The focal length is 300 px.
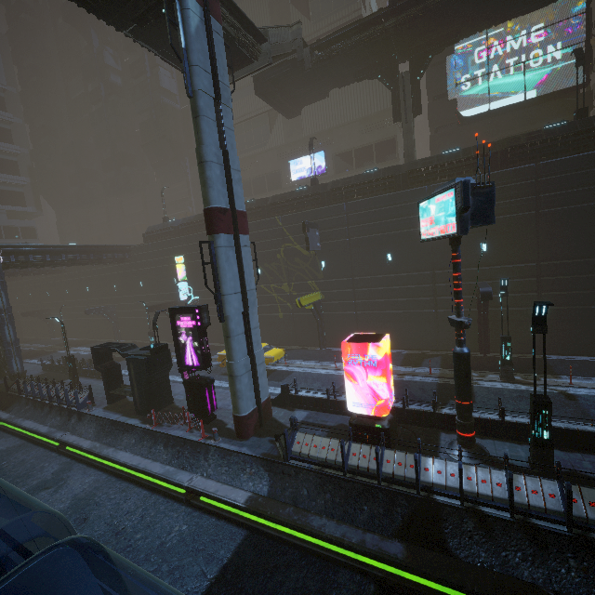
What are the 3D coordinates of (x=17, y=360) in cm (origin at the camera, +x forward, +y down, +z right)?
(2680, 565, -2525)

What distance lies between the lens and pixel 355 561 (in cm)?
833

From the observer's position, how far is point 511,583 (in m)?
6.92

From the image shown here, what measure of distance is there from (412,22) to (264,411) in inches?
1066

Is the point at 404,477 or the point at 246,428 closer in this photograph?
the point at 404,477

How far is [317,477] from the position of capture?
10.8m

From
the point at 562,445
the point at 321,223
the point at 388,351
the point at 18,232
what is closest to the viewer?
the point at 562,445

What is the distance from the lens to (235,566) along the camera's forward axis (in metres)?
8.79

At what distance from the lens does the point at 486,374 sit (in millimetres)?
17266

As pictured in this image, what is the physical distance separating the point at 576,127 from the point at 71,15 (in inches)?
2906

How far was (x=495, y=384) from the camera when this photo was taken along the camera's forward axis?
15.9 m

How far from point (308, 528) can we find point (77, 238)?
261 feet

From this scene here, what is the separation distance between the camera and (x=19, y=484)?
13727mm

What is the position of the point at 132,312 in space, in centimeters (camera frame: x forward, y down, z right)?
(3844, 198, -2132)

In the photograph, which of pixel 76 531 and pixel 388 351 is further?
pixel 388 351

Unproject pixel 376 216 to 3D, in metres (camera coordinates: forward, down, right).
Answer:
(22.56, -6.17, 6.03)

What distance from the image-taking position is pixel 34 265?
94.5ft

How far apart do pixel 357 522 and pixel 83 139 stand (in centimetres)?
8103

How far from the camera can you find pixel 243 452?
12.5m

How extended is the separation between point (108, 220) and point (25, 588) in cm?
7139

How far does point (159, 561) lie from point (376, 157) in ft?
130

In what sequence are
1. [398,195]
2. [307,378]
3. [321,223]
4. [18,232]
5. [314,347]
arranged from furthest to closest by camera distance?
[18,232] → [314,347] → [321,223] → [398,195] → [307,378]

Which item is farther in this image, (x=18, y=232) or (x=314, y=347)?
(x=18, y=232)
